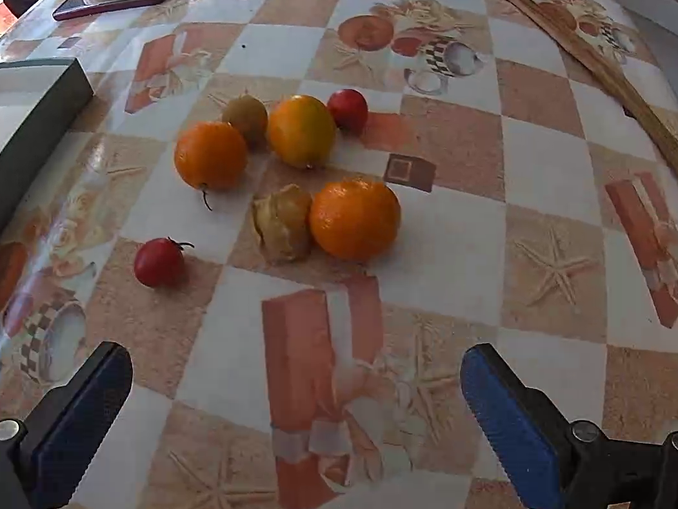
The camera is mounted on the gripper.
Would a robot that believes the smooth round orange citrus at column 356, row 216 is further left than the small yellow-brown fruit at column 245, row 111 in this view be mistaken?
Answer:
yes
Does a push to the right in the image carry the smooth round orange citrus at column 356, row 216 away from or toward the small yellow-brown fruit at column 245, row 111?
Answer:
away from
